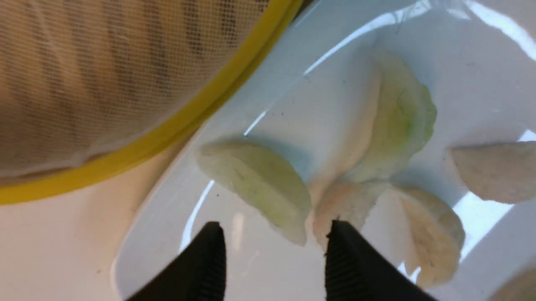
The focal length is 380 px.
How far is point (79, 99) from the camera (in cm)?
15.1
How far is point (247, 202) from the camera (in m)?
0.19
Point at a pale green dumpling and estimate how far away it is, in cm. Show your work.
Pixel: (240, 164)
Edges: (216, 143), (307, 216)
Apparent size = sqrt((307 - 216)^2 + (216 - 143)^2) = 117 px
True size: about 5.7 cm
Depth = focal length * true size / apparent size = 380 * 5.7 / 117 = 18.5 cm
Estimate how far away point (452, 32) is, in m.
0.18
